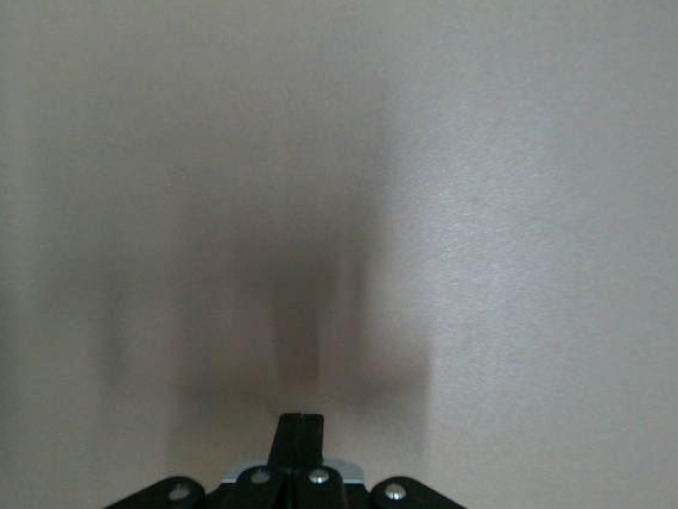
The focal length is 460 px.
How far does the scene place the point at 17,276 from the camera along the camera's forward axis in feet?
0.493

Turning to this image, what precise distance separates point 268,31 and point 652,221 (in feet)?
0.422

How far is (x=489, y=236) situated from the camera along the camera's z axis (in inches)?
5.60

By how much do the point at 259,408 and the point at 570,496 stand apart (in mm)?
107

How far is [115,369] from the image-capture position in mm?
152

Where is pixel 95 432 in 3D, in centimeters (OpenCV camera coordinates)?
(-8.4, 6.1, 15.5)

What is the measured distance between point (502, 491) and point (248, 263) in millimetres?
113

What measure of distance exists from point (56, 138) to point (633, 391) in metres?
0.200

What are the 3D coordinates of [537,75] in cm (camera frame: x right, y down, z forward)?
(5.8, -5.2, 13.7)

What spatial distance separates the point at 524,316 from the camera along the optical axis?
0.145 meters

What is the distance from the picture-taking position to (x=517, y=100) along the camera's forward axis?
13.8 cm

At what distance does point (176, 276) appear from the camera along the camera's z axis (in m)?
0.148

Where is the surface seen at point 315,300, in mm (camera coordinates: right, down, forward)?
(-8, 15, 147)

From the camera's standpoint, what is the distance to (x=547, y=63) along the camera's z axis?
0.136 meters

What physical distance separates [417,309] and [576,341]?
51 millimetres

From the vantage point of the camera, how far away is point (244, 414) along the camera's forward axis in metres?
0.152

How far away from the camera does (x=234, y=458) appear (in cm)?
15.5

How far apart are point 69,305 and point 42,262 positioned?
0.017 m
